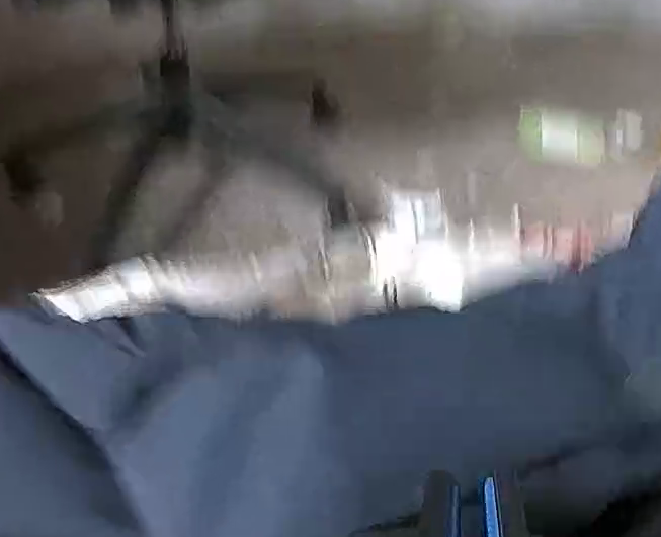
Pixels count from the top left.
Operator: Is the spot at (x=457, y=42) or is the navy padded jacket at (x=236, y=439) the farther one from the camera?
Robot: The farther one is the spot at (x=457, y=42).
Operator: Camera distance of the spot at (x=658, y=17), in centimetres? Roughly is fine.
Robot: 192 centimetres from the camera.
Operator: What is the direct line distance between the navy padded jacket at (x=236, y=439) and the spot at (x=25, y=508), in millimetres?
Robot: About 71 millimetres, straight-line.
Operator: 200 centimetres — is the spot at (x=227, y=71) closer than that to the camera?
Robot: yep
